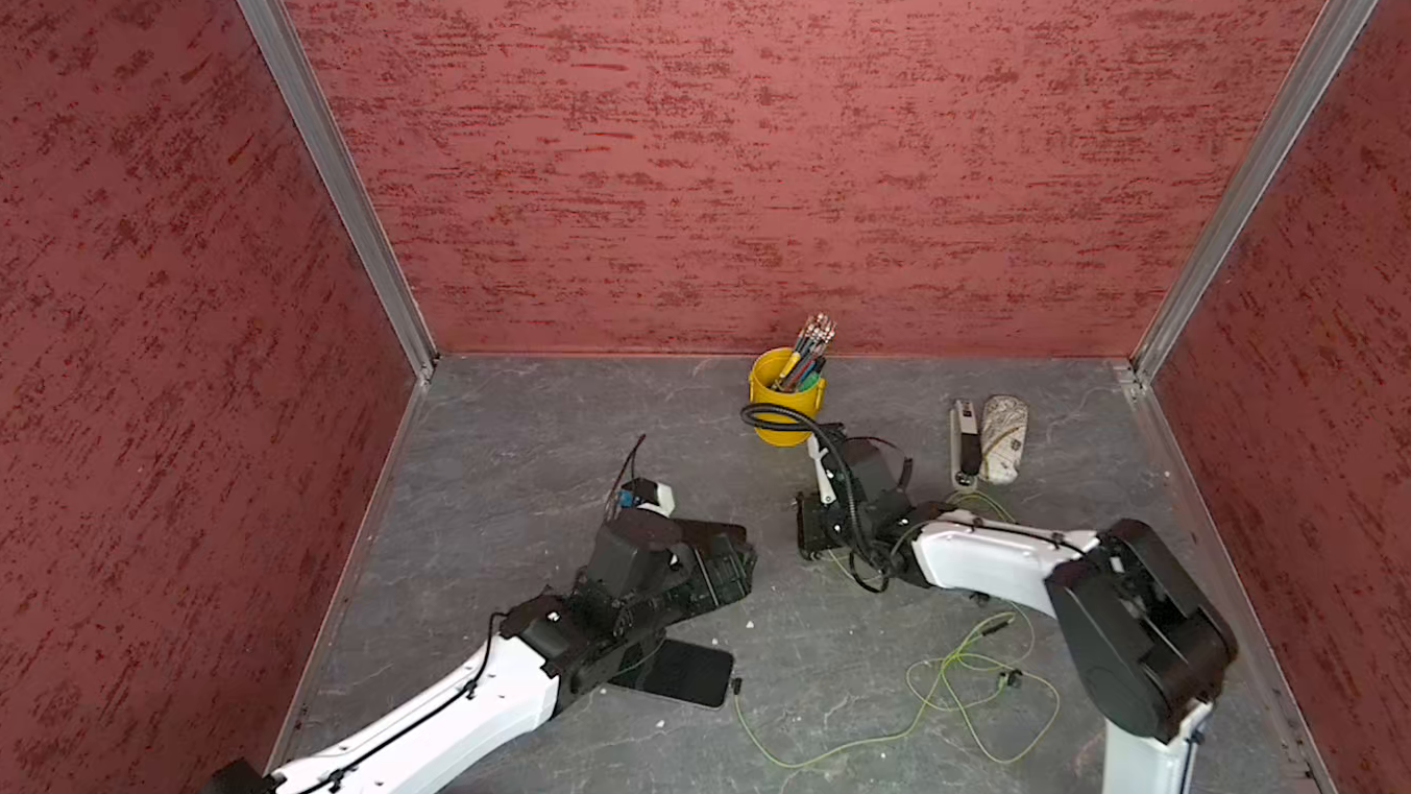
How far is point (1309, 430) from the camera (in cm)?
91.8
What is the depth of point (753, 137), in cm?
95.9
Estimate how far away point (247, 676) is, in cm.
84.5
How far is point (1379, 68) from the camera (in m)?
0.824
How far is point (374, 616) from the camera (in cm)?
95.3
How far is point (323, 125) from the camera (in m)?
0.937
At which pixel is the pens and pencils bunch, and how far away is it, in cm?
(803, 368), 104.9 cm
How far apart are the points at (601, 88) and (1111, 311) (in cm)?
83.8
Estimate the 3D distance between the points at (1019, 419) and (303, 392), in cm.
97.6
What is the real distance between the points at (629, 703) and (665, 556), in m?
0.332
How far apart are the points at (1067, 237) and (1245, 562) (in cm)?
51.5
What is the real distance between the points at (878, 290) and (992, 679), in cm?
58.0
